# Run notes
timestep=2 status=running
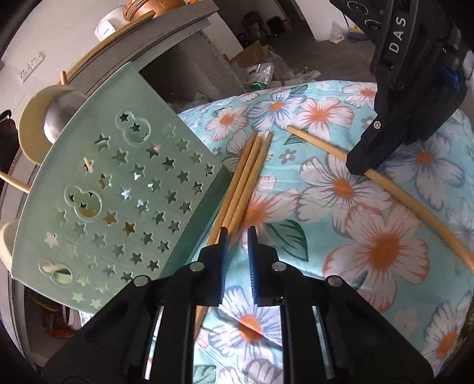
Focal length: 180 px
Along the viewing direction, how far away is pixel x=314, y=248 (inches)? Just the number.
4.0
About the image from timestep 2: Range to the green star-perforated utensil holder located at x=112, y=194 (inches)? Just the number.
3.9
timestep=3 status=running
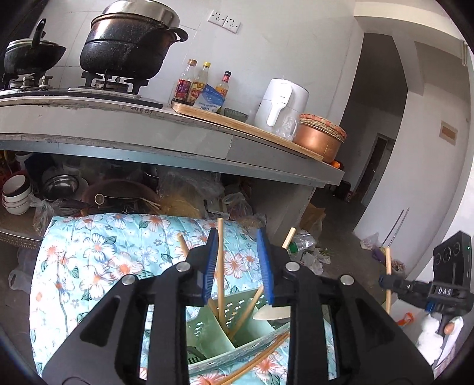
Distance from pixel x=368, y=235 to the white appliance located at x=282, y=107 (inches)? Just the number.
95.6
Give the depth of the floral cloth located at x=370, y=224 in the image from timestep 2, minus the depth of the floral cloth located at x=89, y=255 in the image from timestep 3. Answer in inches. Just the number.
-6.1
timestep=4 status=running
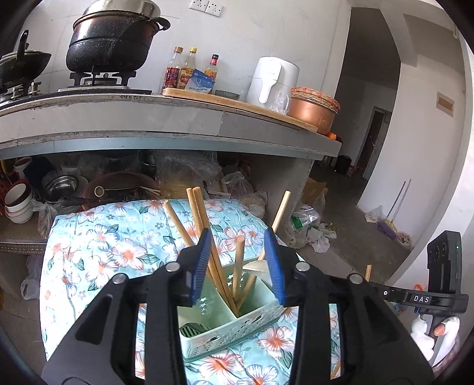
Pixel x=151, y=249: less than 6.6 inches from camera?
no
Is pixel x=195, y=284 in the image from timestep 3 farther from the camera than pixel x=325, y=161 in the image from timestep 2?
no
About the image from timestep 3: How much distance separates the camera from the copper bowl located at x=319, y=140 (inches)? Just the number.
24.6
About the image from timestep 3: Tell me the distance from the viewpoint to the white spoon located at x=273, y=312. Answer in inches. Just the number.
6.0
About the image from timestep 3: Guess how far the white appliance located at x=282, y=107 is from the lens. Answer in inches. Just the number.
29.7
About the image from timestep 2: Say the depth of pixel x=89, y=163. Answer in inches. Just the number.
3.3
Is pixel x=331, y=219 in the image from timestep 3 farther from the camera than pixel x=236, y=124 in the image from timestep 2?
yes
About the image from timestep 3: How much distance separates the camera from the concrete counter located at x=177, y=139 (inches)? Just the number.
12.7
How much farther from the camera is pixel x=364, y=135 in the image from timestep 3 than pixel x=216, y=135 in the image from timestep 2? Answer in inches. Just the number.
143.4
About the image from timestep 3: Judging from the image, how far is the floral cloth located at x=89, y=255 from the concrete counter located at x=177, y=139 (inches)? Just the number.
11.5
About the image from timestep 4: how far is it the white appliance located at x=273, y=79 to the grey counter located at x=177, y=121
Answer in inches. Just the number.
23.3
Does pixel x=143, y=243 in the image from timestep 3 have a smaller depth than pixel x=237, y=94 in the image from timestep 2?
yes
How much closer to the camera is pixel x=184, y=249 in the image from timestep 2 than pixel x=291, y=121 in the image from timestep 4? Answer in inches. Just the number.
12.6
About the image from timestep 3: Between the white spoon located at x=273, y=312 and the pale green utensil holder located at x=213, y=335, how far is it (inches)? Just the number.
3.5
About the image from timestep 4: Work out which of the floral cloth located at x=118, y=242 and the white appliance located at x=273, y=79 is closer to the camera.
floral cloth
